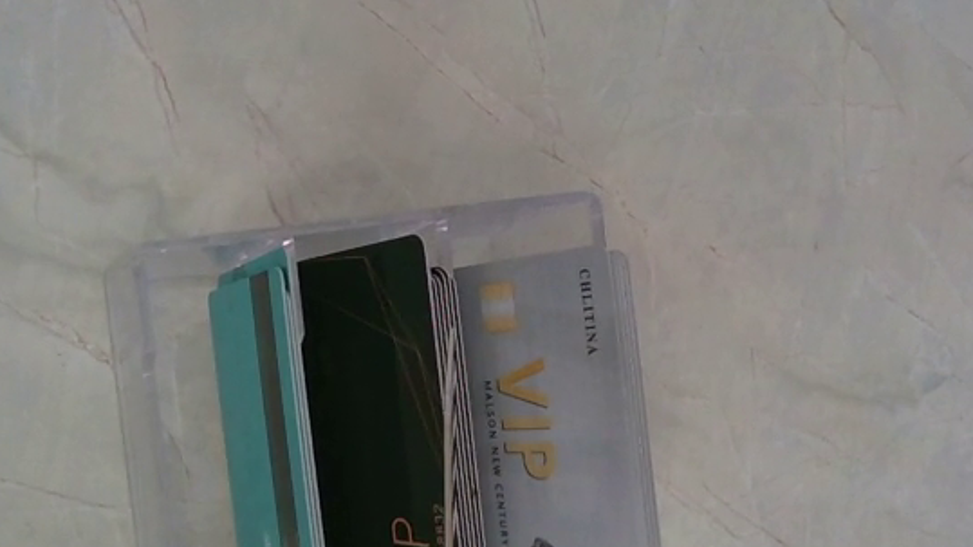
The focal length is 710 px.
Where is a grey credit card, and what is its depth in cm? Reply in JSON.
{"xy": [562, 488], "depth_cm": 15.4}
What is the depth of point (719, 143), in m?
0.227
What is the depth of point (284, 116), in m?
0.203
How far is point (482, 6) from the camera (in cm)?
21.3
